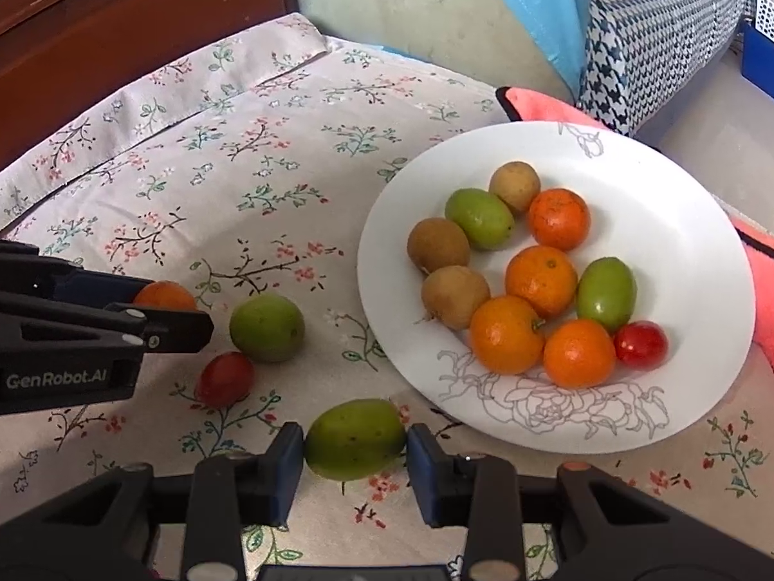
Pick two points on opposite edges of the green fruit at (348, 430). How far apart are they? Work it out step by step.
Physical size ≈ 2.4 cm
Opposite edges: (338, 405), (368, 475)
Size in the image = √((368 - 338)² + (475 - 405)²) = 76 px
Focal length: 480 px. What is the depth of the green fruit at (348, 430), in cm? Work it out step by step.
Depth = focal length × physical size / size in the image = 480 × 2.4 / 76 = 15.2 cm
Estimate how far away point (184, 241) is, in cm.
26.9
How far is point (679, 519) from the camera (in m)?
0.06
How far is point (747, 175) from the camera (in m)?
0.75
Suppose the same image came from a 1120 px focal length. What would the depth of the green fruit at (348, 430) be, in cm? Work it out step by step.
Depth = focal length × physical size / size in the image = 1120 × 2.4 / 76 = 35.4 cm
